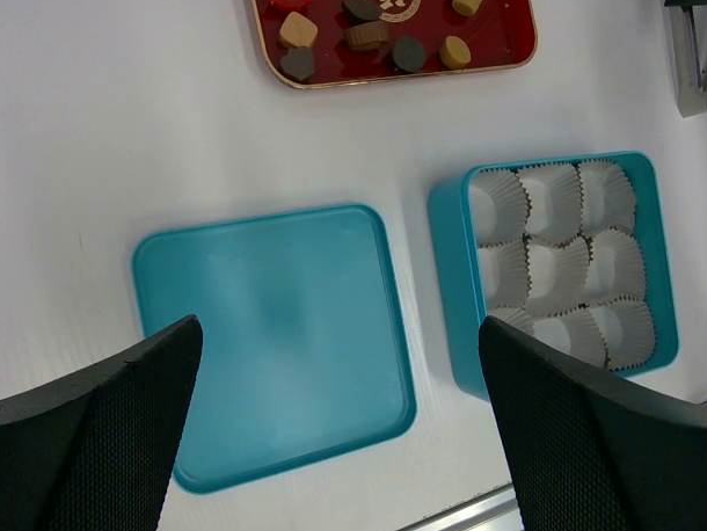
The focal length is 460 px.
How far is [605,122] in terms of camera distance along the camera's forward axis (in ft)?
1.44

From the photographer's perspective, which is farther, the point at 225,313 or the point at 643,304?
the point at 643,304

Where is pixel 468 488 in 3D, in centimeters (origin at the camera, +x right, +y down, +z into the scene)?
(9.8, 18.9, 38.1)

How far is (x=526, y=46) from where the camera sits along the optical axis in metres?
0.40

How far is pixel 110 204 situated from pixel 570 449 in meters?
0.31

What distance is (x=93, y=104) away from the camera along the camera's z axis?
1.009 ft

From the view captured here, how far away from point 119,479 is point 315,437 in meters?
0.27

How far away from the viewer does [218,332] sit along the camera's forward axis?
32.6 centimetres

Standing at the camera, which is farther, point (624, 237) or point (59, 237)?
point (624, 237)

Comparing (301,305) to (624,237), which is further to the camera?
(624,237)

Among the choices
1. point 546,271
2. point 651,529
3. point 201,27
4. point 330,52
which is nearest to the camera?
point 651,529

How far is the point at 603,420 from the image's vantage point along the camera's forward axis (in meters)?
0.08

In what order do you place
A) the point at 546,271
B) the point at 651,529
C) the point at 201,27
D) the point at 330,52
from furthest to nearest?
1. the point at 546,271
2. the point at 330,52
3. the point at 201,27
4. the point at 651,529

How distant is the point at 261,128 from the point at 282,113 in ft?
0.07

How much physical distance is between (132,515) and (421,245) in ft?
1.00

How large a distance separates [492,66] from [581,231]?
0.523 feet

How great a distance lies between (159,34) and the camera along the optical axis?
1.057 ft

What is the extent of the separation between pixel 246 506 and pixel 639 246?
15.39 inches

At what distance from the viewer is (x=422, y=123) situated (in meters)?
0.38

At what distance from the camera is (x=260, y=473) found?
0.33m

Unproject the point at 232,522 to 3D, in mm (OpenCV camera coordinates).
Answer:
(-88, 186, 323)

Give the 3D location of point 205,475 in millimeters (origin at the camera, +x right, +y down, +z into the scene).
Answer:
(-105, 150, 319)

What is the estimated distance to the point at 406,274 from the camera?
1.217ft
